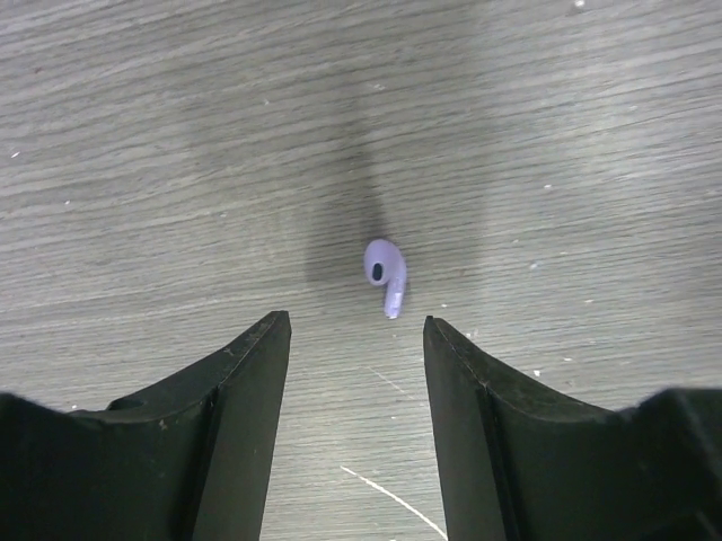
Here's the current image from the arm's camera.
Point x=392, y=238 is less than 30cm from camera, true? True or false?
true
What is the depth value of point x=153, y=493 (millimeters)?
57mm
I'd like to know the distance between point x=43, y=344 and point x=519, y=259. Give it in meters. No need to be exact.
0.20m
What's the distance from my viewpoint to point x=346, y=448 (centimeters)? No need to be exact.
21cm
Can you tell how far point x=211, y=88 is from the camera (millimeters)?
139mm
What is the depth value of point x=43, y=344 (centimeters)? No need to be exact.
19cm
